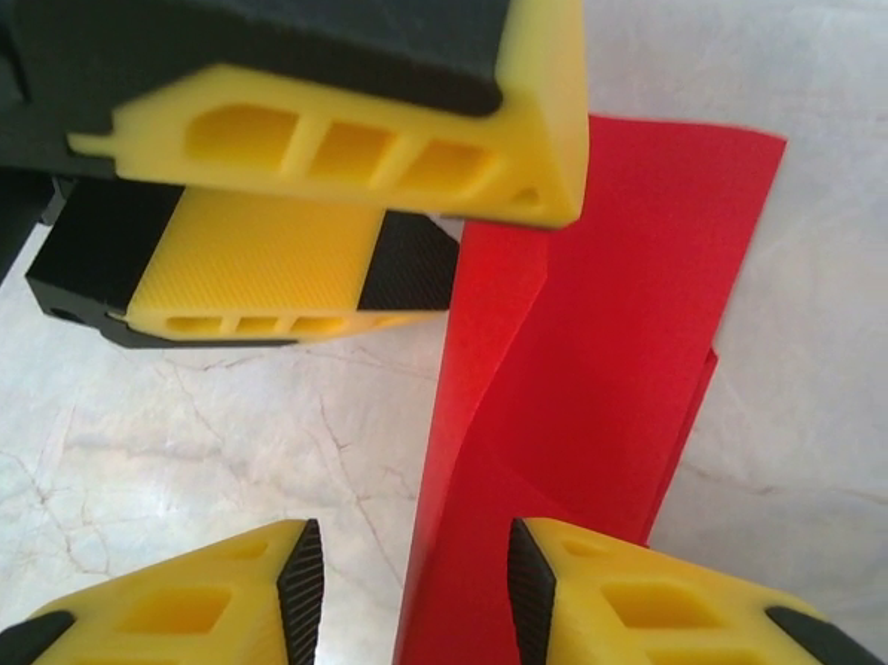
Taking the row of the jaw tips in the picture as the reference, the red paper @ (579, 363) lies above it.
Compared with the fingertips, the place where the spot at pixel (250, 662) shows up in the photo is lower.
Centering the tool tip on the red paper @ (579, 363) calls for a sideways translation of 0.037 m to the right.
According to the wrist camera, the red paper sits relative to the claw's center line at 0.007 m up.
